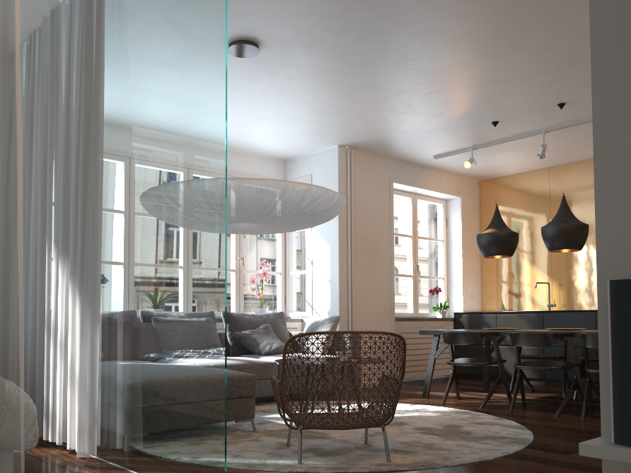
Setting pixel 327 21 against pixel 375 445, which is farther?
pixel 327 21

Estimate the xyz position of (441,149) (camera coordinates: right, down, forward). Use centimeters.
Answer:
(149, -102, 751)

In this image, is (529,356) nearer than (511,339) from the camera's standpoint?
No

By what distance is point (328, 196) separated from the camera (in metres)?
4.17

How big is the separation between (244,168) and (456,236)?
10.5 ft

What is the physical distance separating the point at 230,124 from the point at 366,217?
1986 mm

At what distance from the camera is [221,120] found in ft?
8.97

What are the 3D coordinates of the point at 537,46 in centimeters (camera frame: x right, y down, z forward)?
(163, -139, 478)

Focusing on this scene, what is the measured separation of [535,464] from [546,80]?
3.42m

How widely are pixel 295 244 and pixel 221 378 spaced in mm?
31316

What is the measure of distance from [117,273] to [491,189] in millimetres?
6713

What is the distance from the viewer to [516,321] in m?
7.73

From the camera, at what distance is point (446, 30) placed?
4.51m

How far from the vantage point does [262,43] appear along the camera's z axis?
15.4 ft

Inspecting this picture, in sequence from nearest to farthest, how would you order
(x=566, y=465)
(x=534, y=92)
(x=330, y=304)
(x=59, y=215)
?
(x=566, y=465) < (x=59, y=215) < (x=534, y=92) < (x=330, y=304)

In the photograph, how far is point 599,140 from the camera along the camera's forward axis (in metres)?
0.48

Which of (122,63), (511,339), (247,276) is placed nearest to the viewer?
(122,63)

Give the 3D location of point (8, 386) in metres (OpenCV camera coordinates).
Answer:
(-1.01, 0.49, 2.01)

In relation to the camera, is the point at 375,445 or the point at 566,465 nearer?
the point at 566,465

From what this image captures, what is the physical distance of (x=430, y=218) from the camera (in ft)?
183

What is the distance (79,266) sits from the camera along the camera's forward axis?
349 cm

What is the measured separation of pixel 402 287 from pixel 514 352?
45308mm

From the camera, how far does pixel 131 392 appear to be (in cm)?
317
